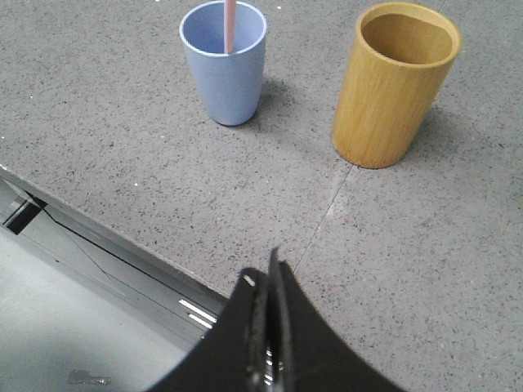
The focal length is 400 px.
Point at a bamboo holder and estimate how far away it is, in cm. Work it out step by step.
Location: (407, 45)
Endpoints: (348, 63), (430, 106)
Span in pixels = √((430 − 348)² + (106 − 63)²) = 93 px
Physical span ≈ 7.8 cm
Depth = focal length × physical span / span in pixels = 400 × 7.8 / 93 = 33.5 cm
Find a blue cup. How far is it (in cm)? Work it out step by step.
Location: (227, 79)
Endpoints: (188, 61), (263, 65)
Span in pixels = √((263 − 188)² + (65 − 61)²) = 75 px
Physical span ≈ 6.8 cm
Depth = focal length × physical span / span in pixels = 400 × 6.8 / 75 = 36.3 cm
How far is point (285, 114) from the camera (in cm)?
44.5
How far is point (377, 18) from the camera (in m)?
0.340
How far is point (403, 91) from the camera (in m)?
0.315
